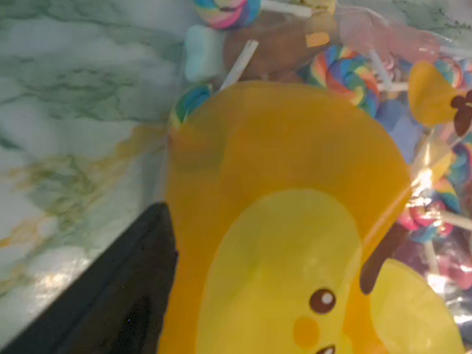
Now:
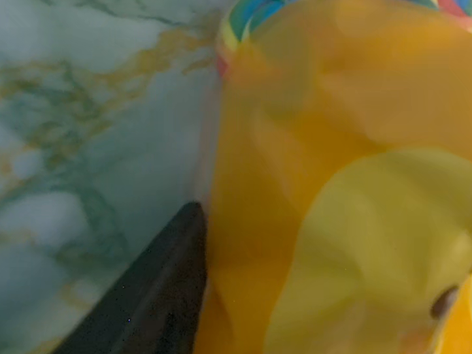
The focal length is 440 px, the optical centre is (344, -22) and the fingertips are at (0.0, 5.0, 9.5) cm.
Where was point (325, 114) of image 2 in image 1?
[228, 176]
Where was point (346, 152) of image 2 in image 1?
[247, 197]
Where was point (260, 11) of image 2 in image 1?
[194, 102]
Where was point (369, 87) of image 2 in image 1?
[259, 155]
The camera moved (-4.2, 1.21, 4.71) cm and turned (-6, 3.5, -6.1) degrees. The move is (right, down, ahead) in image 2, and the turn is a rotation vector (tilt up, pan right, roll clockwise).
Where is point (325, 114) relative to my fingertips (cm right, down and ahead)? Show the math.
In image 1: (228, 176)
Lens distortion: small
Without the rotation = (228, 176) rotated by (6, -3.5, 6.1) degrees = (186, 112)
Parallax in x = 186 - 325 = -139 px
Pixels from centre = 186 - 344 = -158 px
Depth = (focal length × move right - pixels from centre × move ahead) / parallax = (440 × (-4.2) - (-158) × 4.71) / (-139) = (-1848 - (-744.18)) / (-139) = -1103.82 / (-139) = 7.9 cm
Right of the camera ≈ -0.3 cm
Down from the camera ≈ 2.3 cm
Offset = (right, down, depth) - fingertips = (-0.3, 2.3, 7.9) - (0.0, 5.0, 9.5) = (-0.3, -2.7, -1.6) cm
Between the fingers? no
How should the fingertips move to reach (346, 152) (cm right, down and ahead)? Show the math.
In image 1: (247, 197)
Lens distortion: small
Without the rotation = (247, 197) rotated by (6, -3.5, 6.1) degrees = (203, 133)
Parallax in x = 203 - 346 = -143 px
Pixels from centre = 203 - 344 = -141 px
Depth = (focal length × move right - pixels from centre × move ahead) / parallax = (440 × (-4.2) - (-141) × 4.71) / (-143) = (-1848 - (-664.11)) / (-143) = -1183.89 / (-143) = 8.3 cm
Right of the camera ≈ 0.0 cm
Down from the camera ≈ 3.1 cm
Offset = (right, down, depth) - fingertips = (0.0, 3.1, 8.3) - (0.0, 5.0, 9.5) = (0.0, -1.9, -1.2) cm
Between the fingers? no
